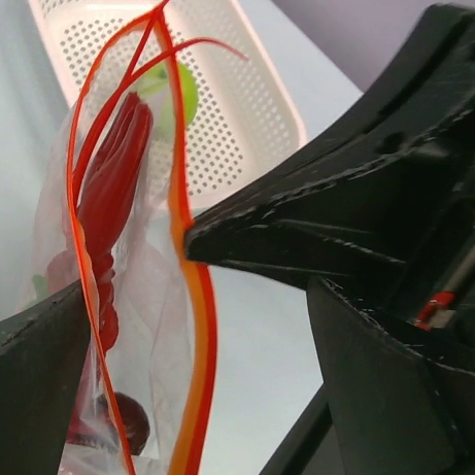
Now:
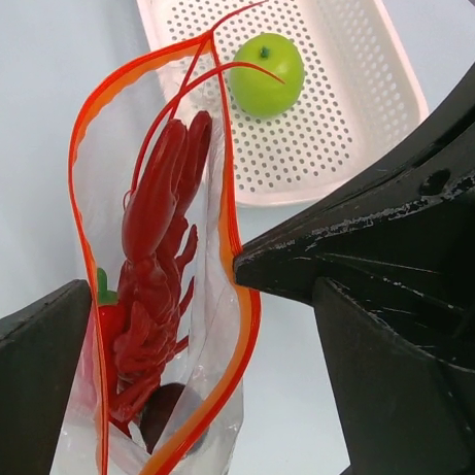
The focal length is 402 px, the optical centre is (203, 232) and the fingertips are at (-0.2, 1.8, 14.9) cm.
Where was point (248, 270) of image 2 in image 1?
[203, 243]
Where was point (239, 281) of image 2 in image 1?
[191, 256]
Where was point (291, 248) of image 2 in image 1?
[250, 216]
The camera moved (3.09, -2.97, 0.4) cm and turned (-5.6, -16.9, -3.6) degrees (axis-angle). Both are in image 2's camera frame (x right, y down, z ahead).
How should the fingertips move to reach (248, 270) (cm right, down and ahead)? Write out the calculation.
In image 1: (203, 243)
Lens distortion: small
With the camera's turn undone = (203, 243) rotated by (5.6, 16.9, 3.6) degrees = (326, 207)
Shift in x = 326 - 248 = 78 px
Pixels from centre = 326 - 203 = 123 px
Depth = (focal length * move right - pixels from centre * move ahead) / shift = (402 * 3.09 - 123 * 0.4) / 78 = (1242.18 - 49.2) / 78 = 1192.98 / 78 = 15.3 cm
Right of the camera = (x - centre x) * depth / focal length = (248 - 203) * 15.3 / 402 = 1.7 cm
Down from the camera = (y - centre y) * depth / focal length = (270 - 232) * 15.3 / 402 = 1.4 cm
Offset = (right, down, depth) - fingertips = (1.7, 1.4, 15.3) - (-0.2, 1.8, 14.9) = (1.9, -0.4, 0.4) cm
Between the fingers? yes
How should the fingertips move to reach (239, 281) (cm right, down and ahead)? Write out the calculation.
In image 1: (191, 256)
Lens distortion: small
With the camera's turn undone = (191, 256) rotated by (5.6, 16.9, 3.6) degrees = (312, 220)
Shift in x = 312 - 239 = 73 px
Pixels from centre = 312 - 203 = 109 px
Depth = (focal length * move right - pixels from centre * move ahead) / shift = (402 * 3.09 - 109 * 0.4) / 73 = (1242.18 - 43.6) / 73 = 1198.58 / 73 = 16.4 cm
Right of the camera = (x - centre x) * depth / focal length = (239 - 203) * 16.4 / 402 = 1.5 cm
Down from the camera = (y - centre y) * depth / focal length = (281 - 232) * 16.4 / 402 = 2.0 cm
Offset = (right, down, depth) - fingertips = (1.5, 2.0, 16.4) - (-0.2, 1.8, 14.9) = (1.7, 0.2, 1.5) cm
Between the fingers? maybe
